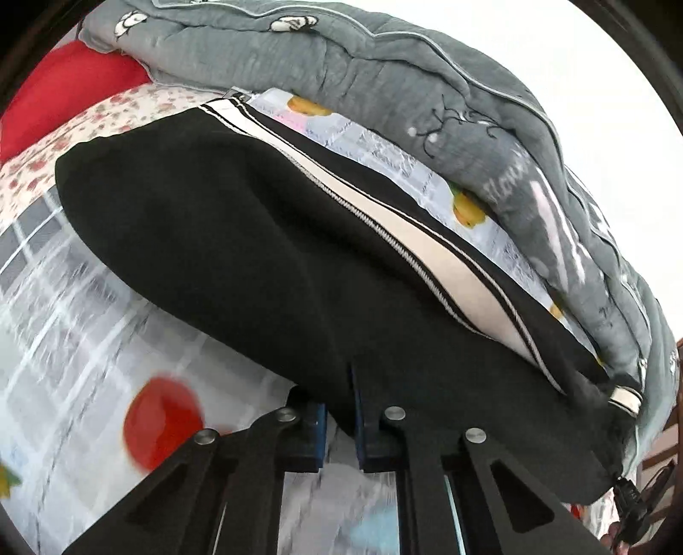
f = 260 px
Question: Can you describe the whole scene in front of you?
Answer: My gripper is at a black piece of fabric with a pale stripe, which lies on a grey and white checked cloth with colourful printed shapes. Behind it is a bunched grey quilt with printed designs, and at the upper left there is something red next to a floral-patterned cloth. The background at the upper right is plain white.

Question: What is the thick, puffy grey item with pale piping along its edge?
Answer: It is a quilt.

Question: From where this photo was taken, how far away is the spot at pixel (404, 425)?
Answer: 2.7 inches

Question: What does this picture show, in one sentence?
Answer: It shows a gripper at a black striped piece of fabric lying on a patterned bed-like surface, with a grey quilt bunched up behind it.

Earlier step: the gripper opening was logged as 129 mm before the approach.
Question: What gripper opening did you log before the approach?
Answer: The gripper opening I logged was 129 mm.

